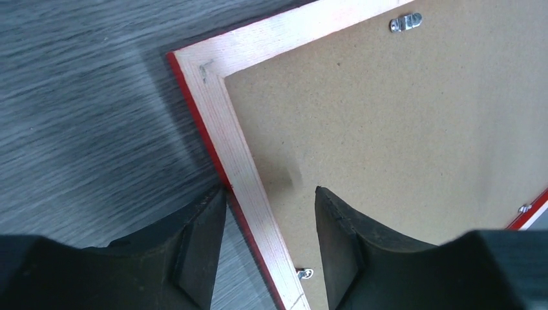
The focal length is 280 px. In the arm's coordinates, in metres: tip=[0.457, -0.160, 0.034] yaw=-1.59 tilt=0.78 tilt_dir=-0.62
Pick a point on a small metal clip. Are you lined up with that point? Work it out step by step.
Small metal clip: at (408, 22)
Where the gripper would land if lowered straight down: (264, 186)
Offset right in the picture ≈ 0.095 m
Offset up in the picture ≈ 0.093 m
Picture right, in the arm's axes = (cos(yaw), sin(yaw)) = (cos(-1.59), sin(-1.59)) = (-0.019, -1.000)
Picture up, in the arm's axes = (-sin(yaw), cos(yaw)) = (1.000, -0.019)
Move = offset right × picture right + offset up × picture up = 0.095 × (-0.019, -1.000) + 0.093 × (1.000, -0.019) = (0.091, -0.097) m
Goal = tip + move = (0.457, -0.160) + (0.091, -0.097) = (0.548, -0.257) m
Distance to move = √(0.091² + (-0.097)²) = 0.133 m
Lined up (within 0.02 m)? 0.133 ≥ 0.02, so no
